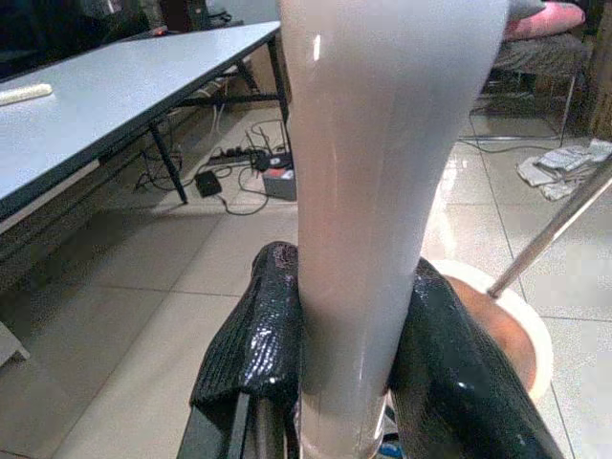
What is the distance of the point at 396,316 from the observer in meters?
0.070

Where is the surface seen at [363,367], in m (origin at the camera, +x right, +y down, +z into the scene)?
(0.010, 0.027, 0.075)

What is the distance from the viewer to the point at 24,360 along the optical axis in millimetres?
1069

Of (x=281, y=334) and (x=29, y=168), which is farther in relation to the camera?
(x=29, y=168)

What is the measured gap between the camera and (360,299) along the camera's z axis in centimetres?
6.4

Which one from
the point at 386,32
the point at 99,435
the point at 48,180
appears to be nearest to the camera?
the point at 386,32

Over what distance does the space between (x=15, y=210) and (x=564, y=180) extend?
1496mm

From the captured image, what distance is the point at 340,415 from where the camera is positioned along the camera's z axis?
8.6 centimetres

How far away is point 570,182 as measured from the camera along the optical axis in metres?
1.315

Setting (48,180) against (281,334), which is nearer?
(281,334)

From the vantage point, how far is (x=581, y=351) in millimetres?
858

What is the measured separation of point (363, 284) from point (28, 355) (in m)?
1.324

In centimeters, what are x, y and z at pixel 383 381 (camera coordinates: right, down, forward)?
(1.6, 3.2, 8.2)

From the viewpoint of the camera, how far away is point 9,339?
39.68 inches

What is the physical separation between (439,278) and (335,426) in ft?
0.136

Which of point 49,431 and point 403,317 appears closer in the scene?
point 403,317

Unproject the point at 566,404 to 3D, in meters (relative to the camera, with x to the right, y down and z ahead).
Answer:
(0.514, 0.348, 0.780)

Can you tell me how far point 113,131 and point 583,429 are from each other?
0.971 meters

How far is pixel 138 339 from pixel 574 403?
1042mm

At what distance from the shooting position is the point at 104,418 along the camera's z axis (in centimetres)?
89.2

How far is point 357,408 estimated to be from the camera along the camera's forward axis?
85 millimetres

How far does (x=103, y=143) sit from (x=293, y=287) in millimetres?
548

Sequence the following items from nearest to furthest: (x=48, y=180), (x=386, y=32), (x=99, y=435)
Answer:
(x=386, y=32)
(x=48, y=180)
(x=99, y=435)
